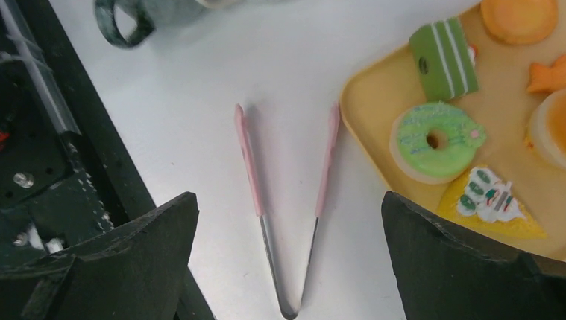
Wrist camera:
Q1. I want to know how far the spot at pixel x=288, y=5 is from the camera. Tell me briefly.
A1. 32 centimeters or so.

Q2. Quick one: depth of the spot at pixel x=33, y=184? Answer in a sentence.
A2. I'd estimate 29 centimeters.

Q3. Using depth, how far is the spot at pixel x=359, y=18 from the spot at pixel x=436, y=16? Tell me briefly.
A3. Just about 7 centimeters.

Q4. Work out how far the spot at pixel x=201, y=244 is from the camera's viewpoint. Tell me briefly.
A4. 28 centimeters from the camera.

Q5. Which is farther out, the spot at pixel x=338, y=245 or the spot at pixel x=51, y=101? Tell me briefly.
A5. Probably the spot at pixel x=51, y=101.

Q6. Would you say the spot at pixel x=359, y=18 sits under 50 centimeters away from the camera? True or false?
A6. True.

Q7. Give me the depth of the spot at pixel x=436, y=16. Tell me briefly.
A7. Roughly 30 centimeters.

